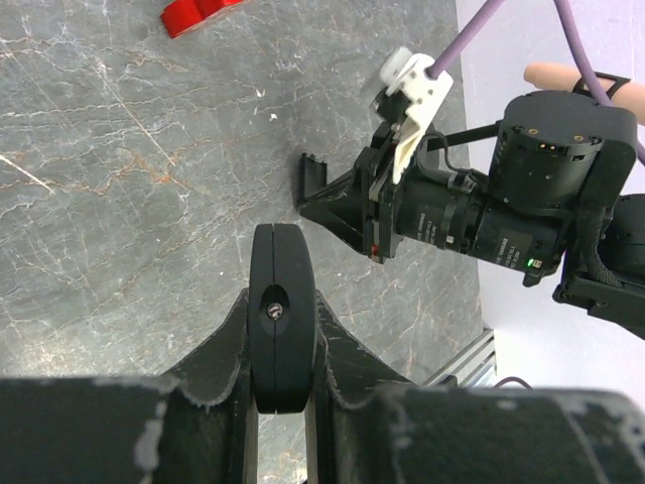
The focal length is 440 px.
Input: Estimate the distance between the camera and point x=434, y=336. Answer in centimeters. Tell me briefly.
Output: Roughly 65.8 cm.
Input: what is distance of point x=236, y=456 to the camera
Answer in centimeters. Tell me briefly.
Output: 6.3 cm, roughly.
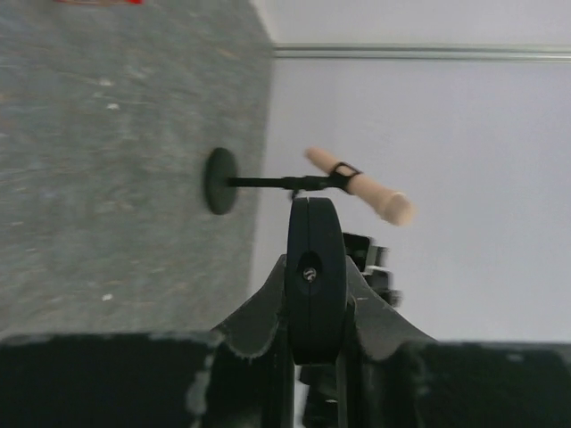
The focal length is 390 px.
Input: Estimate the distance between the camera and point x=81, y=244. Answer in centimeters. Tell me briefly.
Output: Roughly 39.4 cm.
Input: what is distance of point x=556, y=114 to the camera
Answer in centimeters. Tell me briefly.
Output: 80.2 cm, roughly.
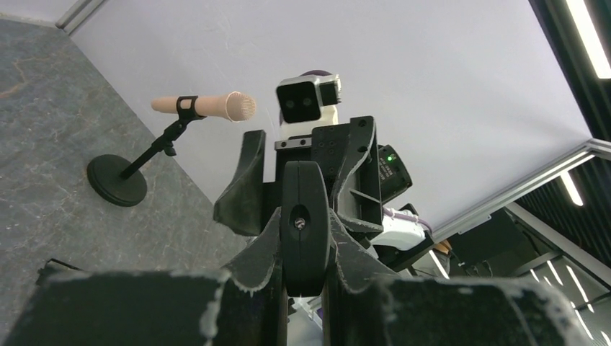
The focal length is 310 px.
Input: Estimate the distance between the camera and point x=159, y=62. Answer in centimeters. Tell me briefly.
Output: Roughly 79.4 cm.
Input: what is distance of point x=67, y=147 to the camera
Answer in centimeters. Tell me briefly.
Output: 55.5 cm, roughly.
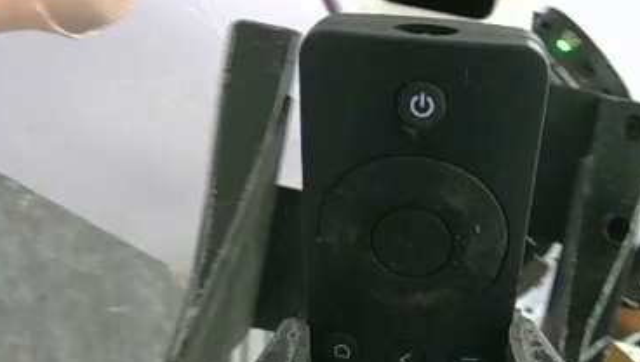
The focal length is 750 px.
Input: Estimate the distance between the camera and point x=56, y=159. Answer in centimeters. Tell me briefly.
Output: Roughly 81.3 cm.
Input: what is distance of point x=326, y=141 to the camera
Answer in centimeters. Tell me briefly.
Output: 12.8 cm, roughly.
